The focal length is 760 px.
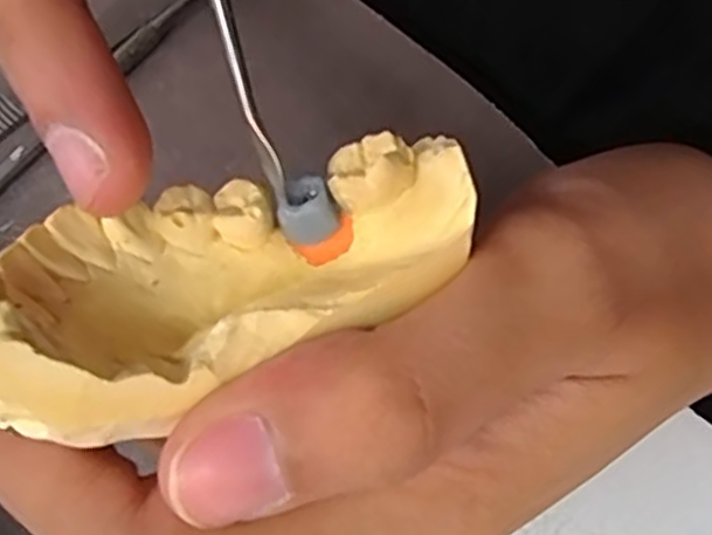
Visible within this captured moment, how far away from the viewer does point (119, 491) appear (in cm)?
8.7

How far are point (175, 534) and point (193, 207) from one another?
0.04 m

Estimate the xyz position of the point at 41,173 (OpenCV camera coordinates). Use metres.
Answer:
(-0.081, -0.023, 0.200)

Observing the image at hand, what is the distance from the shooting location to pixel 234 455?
0.278 ft

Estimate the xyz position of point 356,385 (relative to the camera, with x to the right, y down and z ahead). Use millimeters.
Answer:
(0, 14, 85)

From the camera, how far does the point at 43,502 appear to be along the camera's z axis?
0.284ft

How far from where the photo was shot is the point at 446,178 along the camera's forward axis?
0.10 metres

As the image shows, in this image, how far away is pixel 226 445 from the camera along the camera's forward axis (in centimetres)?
8.5

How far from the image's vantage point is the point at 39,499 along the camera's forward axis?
0.09 m

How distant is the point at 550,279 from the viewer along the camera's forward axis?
96 millimetres

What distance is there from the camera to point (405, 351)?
0.09 metres

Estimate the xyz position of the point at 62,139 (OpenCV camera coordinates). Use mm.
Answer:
(-34, -14, 90)

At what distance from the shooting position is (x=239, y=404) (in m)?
0.09

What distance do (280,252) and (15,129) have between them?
134 mm
